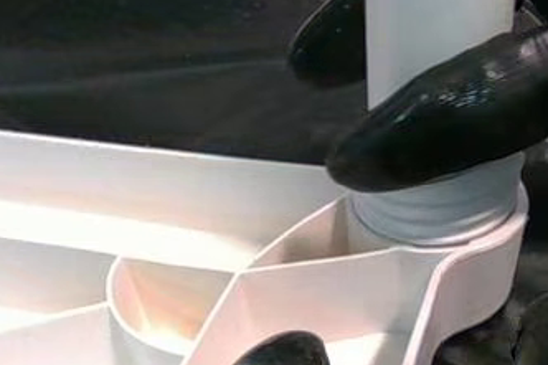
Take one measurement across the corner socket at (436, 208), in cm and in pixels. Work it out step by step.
Real size ≈ 4.6 cm
Opposite edges: (357, 225), (517, 192)
Size in pixels = sqrt((517 - 357)^2 + (225 - 192)^2) = 163 px
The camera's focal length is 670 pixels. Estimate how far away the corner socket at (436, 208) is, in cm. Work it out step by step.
Distance from the camera = focal length * real size / size in pixels = 670 * 4.6 / 163 = 18.9 cm
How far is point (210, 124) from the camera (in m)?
0.289
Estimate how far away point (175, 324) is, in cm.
18.7
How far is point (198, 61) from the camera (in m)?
0.325
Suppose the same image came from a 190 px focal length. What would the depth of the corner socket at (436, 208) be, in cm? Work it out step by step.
Distance from the camera = focal length * real size / size in pixels = 190 * 4.6 / 163 = 5.4 cm
